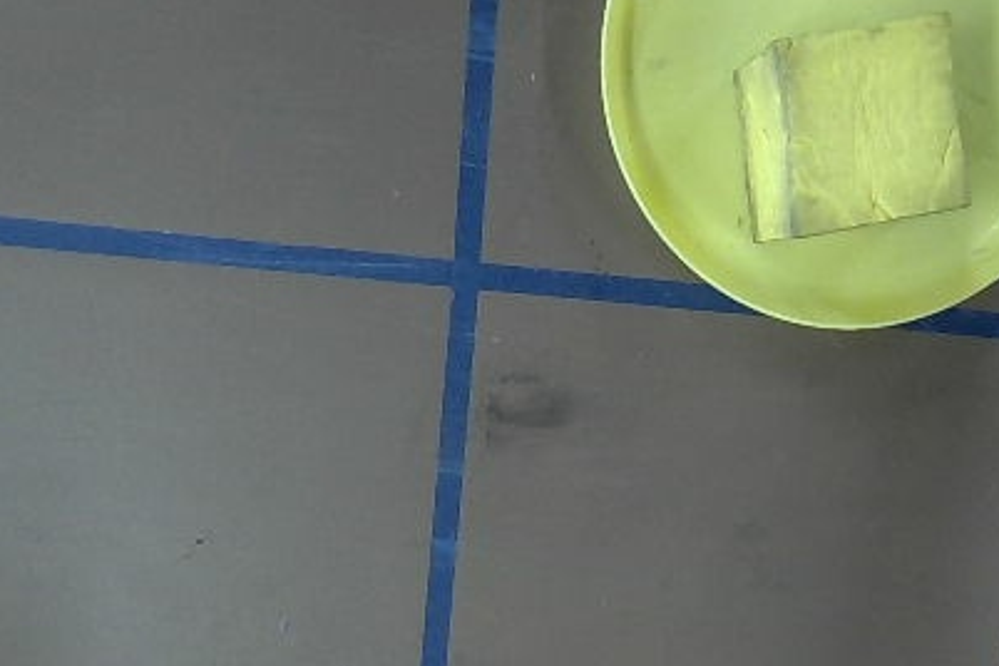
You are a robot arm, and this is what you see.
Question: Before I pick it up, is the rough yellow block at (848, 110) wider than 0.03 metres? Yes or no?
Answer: yes

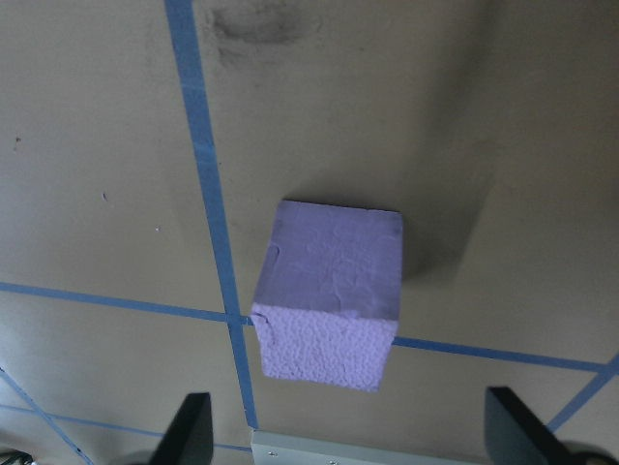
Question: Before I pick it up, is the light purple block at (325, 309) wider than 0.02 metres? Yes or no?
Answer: yes

